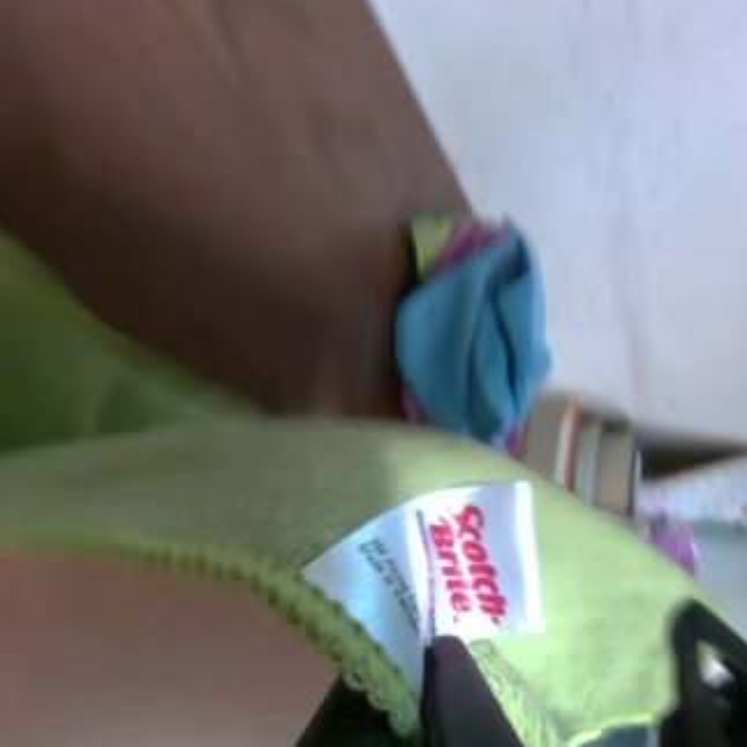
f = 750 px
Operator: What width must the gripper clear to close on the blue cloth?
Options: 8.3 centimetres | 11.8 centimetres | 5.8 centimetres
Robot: 11.8 centimetres
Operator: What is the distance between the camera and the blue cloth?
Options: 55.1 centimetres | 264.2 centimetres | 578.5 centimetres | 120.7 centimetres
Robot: 55.1 centimetres
